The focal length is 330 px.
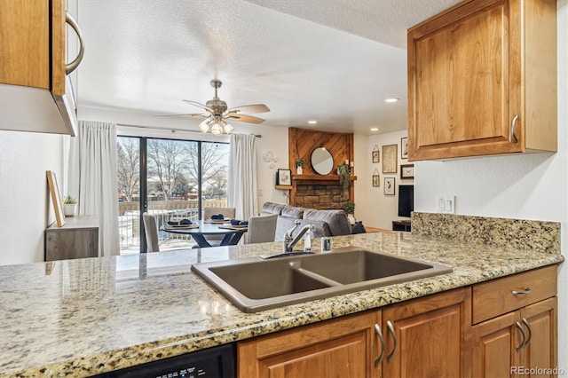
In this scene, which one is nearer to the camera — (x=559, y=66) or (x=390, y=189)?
(x=559, y=66)

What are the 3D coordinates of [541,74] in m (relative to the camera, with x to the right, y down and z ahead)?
(1.15, -0.51, 1.48)

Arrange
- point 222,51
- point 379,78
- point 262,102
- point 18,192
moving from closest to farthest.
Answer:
1. point 18,192
2. point 222,51
3. point 379,78
4. point 262,102

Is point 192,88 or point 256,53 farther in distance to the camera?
point 192,88

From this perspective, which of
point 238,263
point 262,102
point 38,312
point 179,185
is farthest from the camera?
point 179,185

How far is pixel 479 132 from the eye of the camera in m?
1.50

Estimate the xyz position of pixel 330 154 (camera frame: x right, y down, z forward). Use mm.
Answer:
(998, -732, 7082)

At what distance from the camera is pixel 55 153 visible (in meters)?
3.20

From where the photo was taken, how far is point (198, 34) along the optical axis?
101 inches

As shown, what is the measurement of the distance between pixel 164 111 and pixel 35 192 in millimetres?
3110

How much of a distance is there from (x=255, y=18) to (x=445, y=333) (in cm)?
221

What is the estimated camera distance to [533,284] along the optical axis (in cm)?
141

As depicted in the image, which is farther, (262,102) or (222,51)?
(262,102)

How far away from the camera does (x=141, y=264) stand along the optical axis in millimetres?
1345

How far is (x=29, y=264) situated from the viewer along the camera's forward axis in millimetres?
1301

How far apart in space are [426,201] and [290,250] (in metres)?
1.04

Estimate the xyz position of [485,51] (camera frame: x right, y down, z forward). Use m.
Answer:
(0.90, -0.61, 1.47)

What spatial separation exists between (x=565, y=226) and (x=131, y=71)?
3.64m

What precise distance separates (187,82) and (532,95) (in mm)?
3240

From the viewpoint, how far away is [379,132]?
23.7 feet

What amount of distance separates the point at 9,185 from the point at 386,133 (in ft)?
22.2

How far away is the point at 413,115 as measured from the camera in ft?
5.83

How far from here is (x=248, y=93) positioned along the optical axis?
4.14 m
